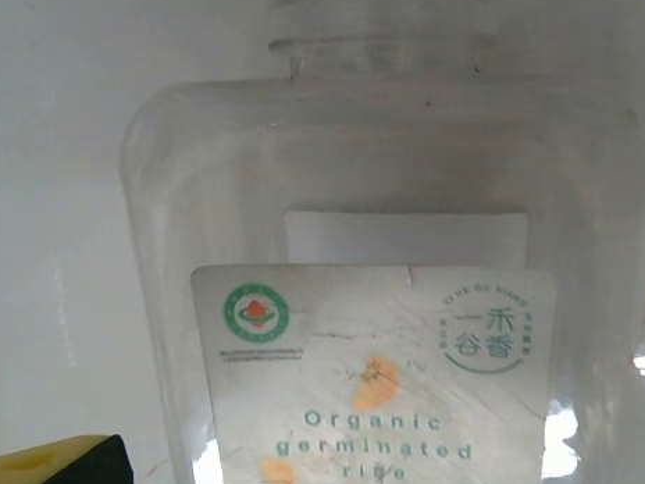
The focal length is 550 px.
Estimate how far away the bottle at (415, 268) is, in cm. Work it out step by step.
Actual size ≈ 13.3 cm
Edges: (139, 268), (634, 268)
Size in pixels = 634 - 139 = 495 px
Distance = focal length · actual size / size in pixels = 550 · 13.3 / 495 = 14.8 cm
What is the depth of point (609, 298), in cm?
14.1
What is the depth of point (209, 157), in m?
0.141
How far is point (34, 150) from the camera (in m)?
0.146
